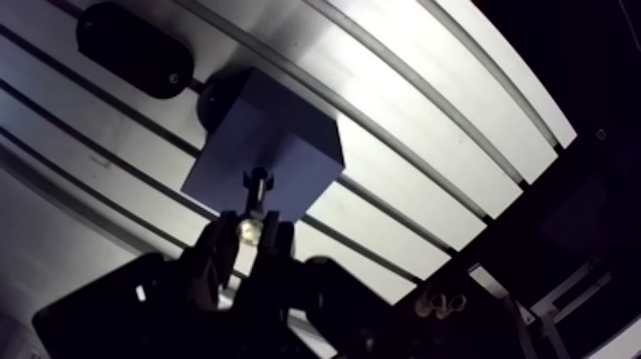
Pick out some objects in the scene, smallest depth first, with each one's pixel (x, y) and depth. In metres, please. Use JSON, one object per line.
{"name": "dark blue box", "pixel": [252, 120], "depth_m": 0.196}
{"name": "black oval plate", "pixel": [144, 56], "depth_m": 0.228}

